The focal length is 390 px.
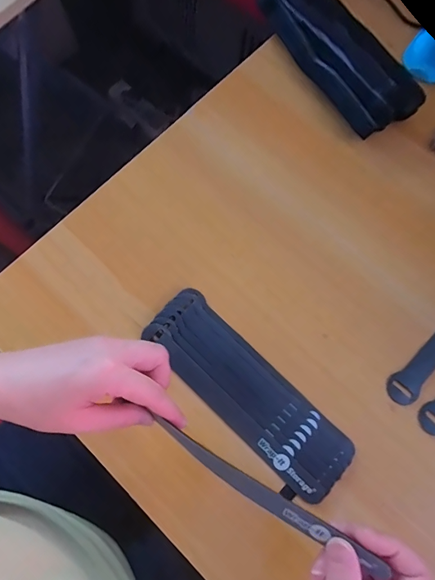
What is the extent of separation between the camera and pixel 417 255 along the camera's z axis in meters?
0.408

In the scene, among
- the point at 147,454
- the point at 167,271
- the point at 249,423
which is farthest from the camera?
the point at 167,271

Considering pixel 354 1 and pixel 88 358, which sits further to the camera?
pixel 354 1

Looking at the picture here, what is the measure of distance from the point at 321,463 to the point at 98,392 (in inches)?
7.74

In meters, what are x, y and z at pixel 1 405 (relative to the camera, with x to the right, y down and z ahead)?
(-0.133, 0.072, 0.227)

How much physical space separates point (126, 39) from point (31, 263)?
35.86 inches

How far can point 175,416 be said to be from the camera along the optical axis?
10.61 inches

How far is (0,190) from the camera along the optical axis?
0.871 metres

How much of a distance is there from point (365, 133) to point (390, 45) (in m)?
0.146

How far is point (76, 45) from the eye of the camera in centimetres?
99.3

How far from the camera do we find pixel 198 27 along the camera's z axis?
108.4cm

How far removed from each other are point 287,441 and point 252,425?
0.102 feet

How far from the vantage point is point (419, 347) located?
366mm

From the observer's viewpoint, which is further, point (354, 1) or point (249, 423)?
point (354, 1)

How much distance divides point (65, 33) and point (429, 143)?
35.01 inches

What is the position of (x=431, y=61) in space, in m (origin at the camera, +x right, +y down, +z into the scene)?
(0.242, -0.258, 0.496)

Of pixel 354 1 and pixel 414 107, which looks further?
pixel 354 1

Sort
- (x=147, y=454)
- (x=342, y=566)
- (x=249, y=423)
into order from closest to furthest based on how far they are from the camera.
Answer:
(x=342, y=566), (x=249, y=423), (x=147, y=454)

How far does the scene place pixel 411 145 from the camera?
446 millimetres

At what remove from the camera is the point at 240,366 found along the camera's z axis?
339 mm

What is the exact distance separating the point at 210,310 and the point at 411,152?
0.277 metres

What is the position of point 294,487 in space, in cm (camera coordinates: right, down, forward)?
(6.2, 16.2, 31.4)

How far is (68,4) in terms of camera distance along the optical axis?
92.1 cm
